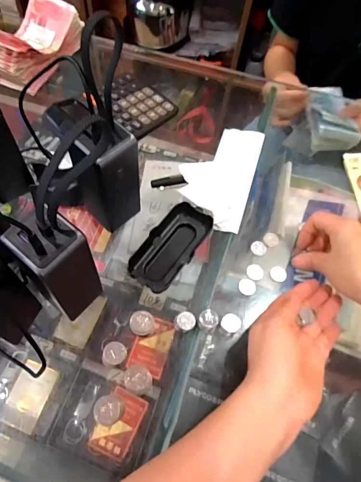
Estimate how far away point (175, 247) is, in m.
0.392
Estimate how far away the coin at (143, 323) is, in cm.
35.9
